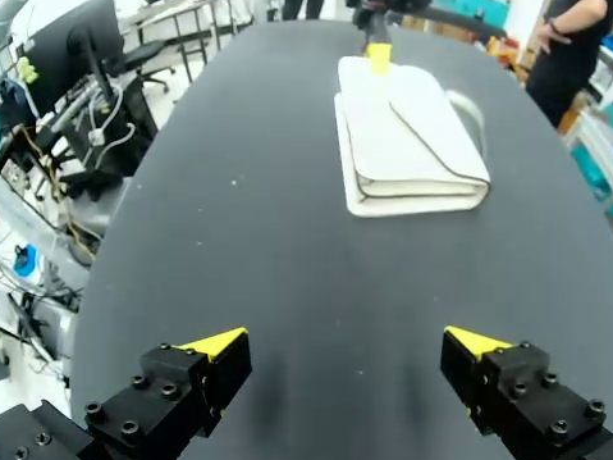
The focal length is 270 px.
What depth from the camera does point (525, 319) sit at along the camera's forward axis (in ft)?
0.583

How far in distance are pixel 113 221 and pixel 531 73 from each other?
150.8cm

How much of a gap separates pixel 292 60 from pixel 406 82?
0.839 ft

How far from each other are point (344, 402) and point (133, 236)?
0.248m

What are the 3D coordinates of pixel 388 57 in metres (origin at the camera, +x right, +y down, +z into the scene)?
(0.086, -0.199, 0.254)

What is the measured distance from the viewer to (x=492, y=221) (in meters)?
0.235

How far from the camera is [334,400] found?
6.44 inches

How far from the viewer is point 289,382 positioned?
0.565 ft

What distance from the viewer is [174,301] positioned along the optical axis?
0.206m

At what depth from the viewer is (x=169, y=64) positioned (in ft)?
7.397

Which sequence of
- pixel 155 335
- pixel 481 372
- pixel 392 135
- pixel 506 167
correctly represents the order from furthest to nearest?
pixel 506 167 > pixel 392 135 > pixel 155 335 > pixel 481 372

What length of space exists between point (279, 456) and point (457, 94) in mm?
531

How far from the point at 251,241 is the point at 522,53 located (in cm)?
375.4

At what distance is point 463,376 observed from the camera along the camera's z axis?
7.9 cm

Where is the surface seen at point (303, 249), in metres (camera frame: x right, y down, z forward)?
(-0.002, 0.016, 0.228)

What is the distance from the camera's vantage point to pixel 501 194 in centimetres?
25.4

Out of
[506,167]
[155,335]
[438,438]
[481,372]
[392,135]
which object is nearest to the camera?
[481,372]

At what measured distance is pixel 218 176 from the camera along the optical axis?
0.908 ft

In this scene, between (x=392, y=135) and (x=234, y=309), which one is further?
(x=392, y=135)

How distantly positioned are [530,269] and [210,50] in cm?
290.9

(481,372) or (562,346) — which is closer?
(481,372)

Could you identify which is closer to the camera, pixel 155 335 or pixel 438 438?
pixel 438 438

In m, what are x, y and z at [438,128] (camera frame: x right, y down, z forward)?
(0.122, -0.098, 0.223)
